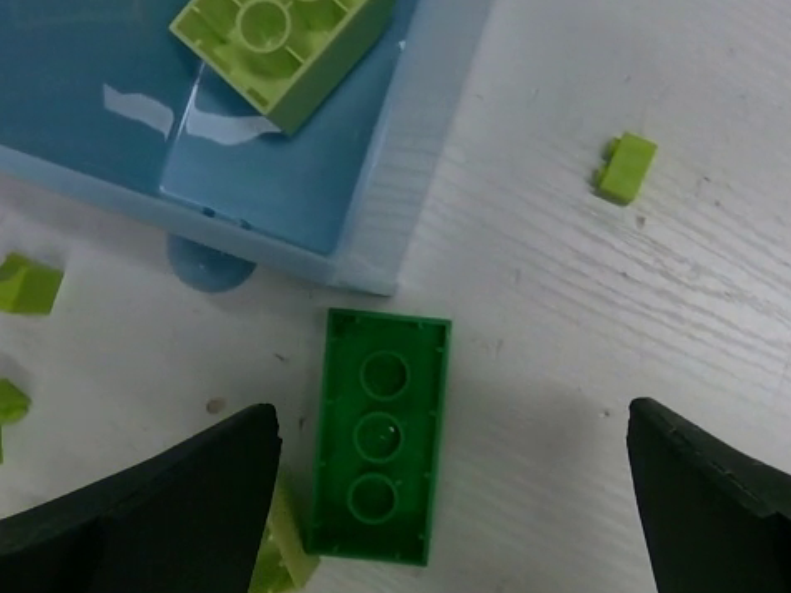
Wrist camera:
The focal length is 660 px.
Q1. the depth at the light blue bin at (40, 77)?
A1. 4.9 in

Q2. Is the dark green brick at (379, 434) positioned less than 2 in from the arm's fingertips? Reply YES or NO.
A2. YES

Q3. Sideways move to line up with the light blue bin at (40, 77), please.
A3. left 3.1 in

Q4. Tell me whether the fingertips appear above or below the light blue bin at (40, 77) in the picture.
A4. below

